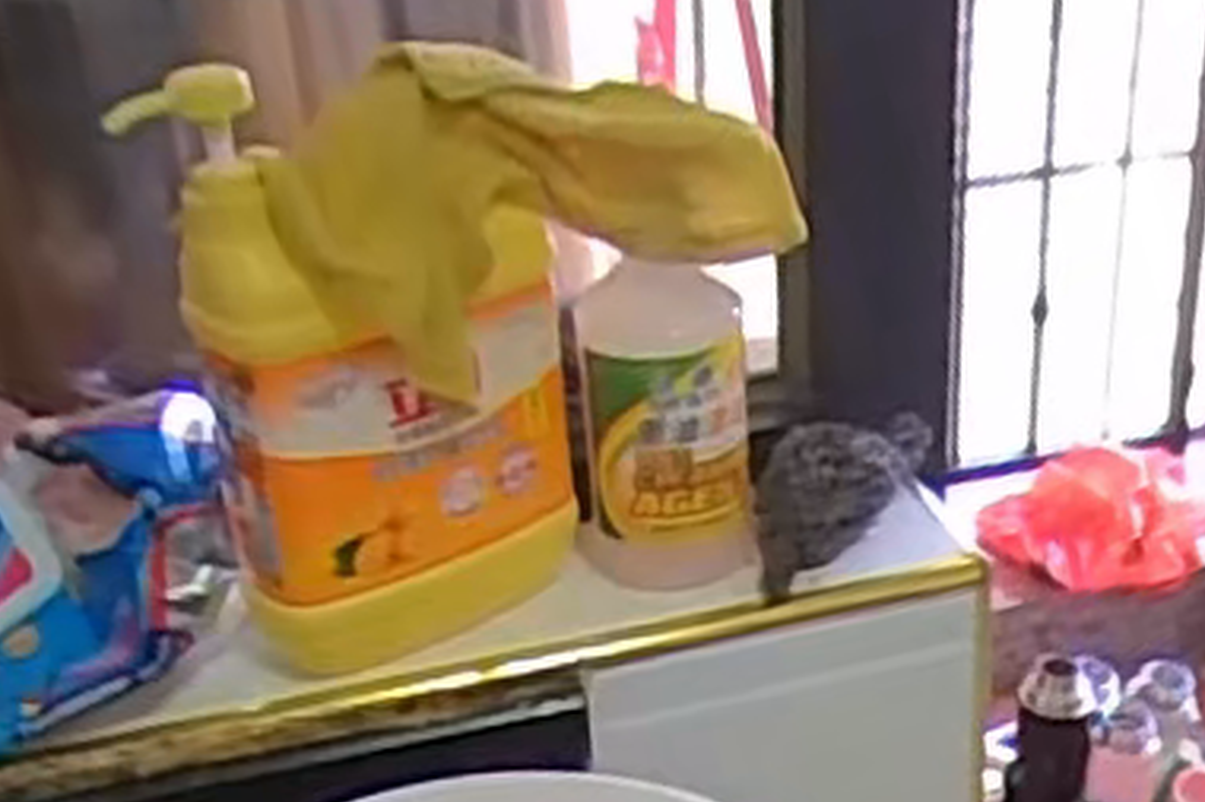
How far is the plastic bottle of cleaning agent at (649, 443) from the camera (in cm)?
81.3
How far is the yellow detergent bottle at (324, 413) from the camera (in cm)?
75.0
